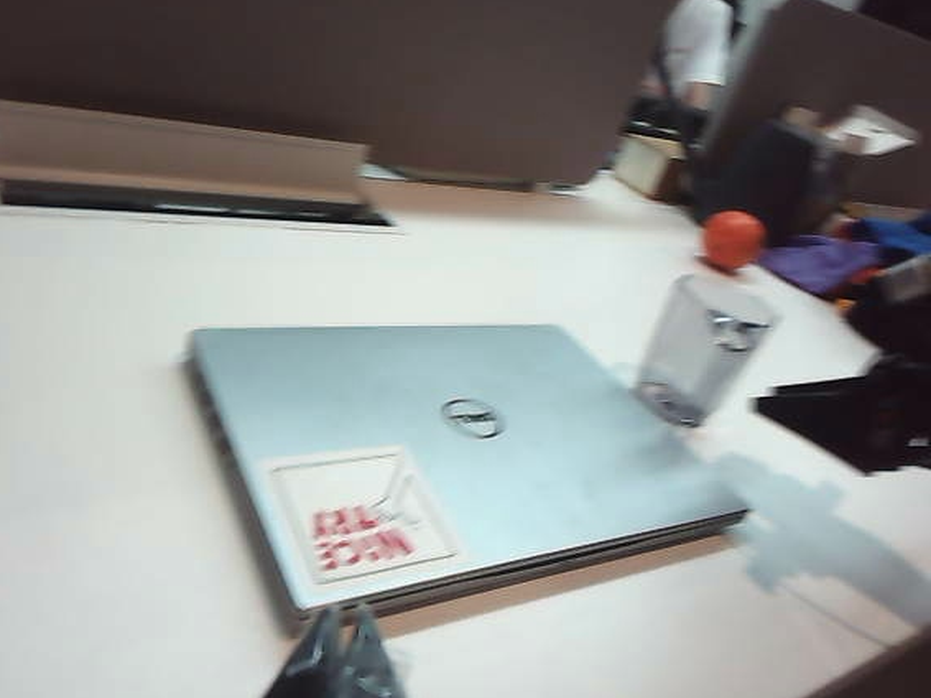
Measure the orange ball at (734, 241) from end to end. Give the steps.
True size: about 7.4 cm
Opposite edges: (734, 211), (734, 269)
Size in the image = 269 - 211 = 58 px
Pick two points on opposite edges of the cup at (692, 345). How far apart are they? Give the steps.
True size: about 7.0 cm
Opposite edges: (658, 322), (736, 375)
Size in the image = sqrt((736 - 658)^2 + (375 - 322)^2) = 94 px
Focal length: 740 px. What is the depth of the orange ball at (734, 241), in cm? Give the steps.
Distance from the camera = focal length * true size / size in the image = 740 * 7.4 / 58 = 94.4 cm
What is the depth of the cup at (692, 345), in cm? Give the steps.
Distance from the camera = focal length * true size / size in the image = 740 * 7.0 / 94 = 55.1 cm
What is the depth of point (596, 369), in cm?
60.2
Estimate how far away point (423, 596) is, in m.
0.368
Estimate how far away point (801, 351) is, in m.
0.825
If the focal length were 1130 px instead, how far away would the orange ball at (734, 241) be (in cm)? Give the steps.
Distance from the camera = focal length * true size / size in the image = 1130 * 7.4 / 58 = 144.2 cm
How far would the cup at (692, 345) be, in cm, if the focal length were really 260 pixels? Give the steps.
Distance from the camera = focal length * true size / size in the image = 260 * 7.0 / 94 = 19.4 cm
